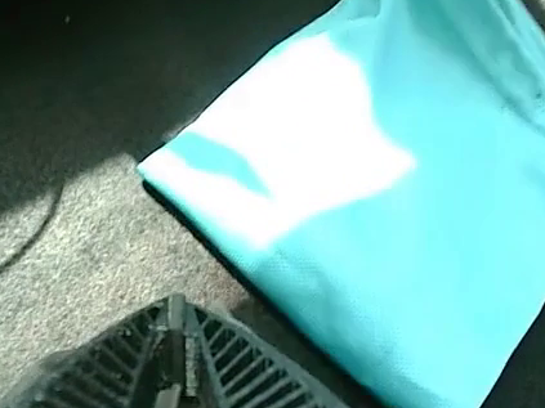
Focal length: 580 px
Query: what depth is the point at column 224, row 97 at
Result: Approx. 0.208 m.
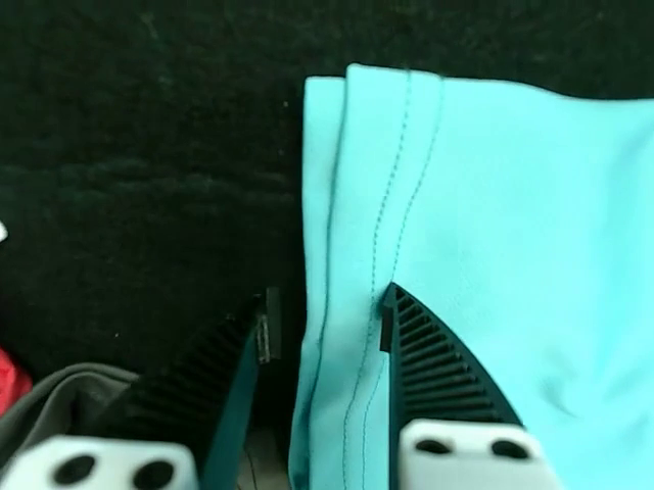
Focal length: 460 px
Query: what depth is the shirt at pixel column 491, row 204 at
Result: Approx. 0.113 m.
